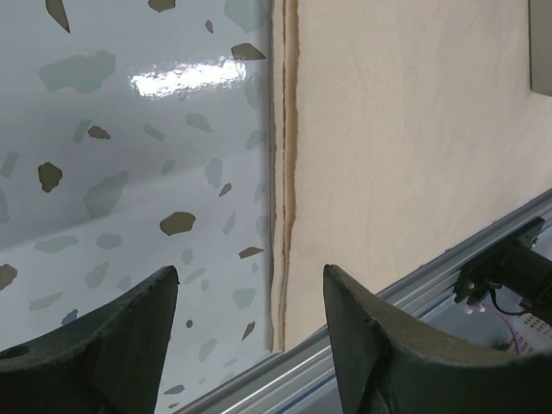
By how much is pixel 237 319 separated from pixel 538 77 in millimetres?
326

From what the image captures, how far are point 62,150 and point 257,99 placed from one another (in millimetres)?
90

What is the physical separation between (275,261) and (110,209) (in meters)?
0.118

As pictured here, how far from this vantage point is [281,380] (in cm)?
34.9

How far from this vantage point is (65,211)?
0.513 ft

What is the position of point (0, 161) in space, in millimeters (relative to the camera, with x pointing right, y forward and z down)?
(-100, 133, -17)

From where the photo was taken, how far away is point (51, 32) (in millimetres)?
123

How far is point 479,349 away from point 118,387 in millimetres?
77

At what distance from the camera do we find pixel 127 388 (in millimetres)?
92

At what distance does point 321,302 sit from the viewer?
1.055 feet

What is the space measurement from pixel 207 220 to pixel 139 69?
86 mm

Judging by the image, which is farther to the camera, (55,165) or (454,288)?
(454,288)

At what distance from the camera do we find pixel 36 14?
11.9cm

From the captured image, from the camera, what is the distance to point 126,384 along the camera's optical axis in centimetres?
9.1

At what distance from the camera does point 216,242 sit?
8.49 inches

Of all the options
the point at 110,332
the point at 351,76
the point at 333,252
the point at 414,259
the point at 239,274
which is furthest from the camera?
the point at 414,259

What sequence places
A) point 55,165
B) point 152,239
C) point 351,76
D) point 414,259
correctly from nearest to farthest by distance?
point 55,165
point 152,239
point 351,76
point 414,259

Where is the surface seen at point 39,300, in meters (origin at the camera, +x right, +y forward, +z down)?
(-0.109, 0.170, 0.043)

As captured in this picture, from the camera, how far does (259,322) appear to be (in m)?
0.282

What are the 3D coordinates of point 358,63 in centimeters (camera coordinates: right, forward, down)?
(4.6, 20.9, -8.0)

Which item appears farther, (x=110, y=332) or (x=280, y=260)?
(x=280, y=260)

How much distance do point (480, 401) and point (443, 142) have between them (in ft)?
0.956
